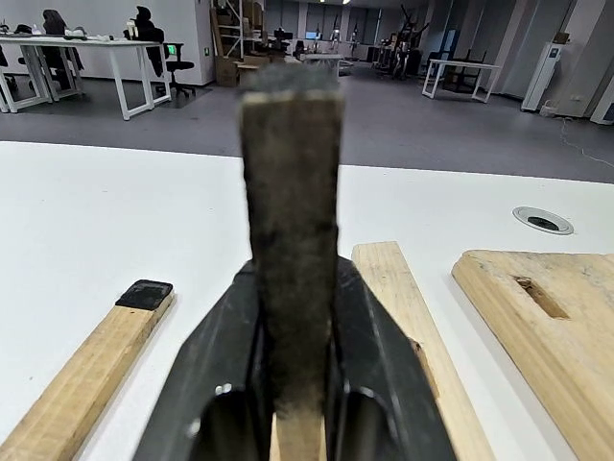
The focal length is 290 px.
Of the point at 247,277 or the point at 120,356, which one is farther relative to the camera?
the point at 120,356

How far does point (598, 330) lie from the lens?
146mm

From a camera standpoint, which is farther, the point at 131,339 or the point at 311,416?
the point at 131,339

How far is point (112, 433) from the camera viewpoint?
11.8cm

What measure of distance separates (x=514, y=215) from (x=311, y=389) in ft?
1.01

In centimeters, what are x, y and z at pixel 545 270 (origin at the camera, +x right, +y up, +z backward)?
(14.8, -1.5, -18.2)

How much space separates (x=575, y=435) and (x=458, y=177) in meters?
0.29

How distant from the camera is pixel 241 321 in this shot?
0.199 feet

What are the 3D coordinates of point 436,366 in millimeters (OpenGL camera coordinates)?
(57, -53, -129)

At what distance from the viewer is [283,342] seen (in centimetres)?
6.1

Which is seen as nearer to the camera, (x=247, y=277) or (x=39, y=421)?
(x=247, y=277)

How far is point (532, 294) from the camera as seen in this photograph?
0.17 meters

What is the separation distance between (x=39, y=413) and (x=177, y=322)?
0.06m

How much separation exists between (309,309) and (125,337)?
0.417 ft

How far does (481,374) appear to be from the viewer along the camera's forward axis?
0.15 m

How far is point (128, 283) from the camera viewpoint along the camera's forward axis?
17.9cm

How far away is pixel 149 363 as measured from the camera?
141 millimetres
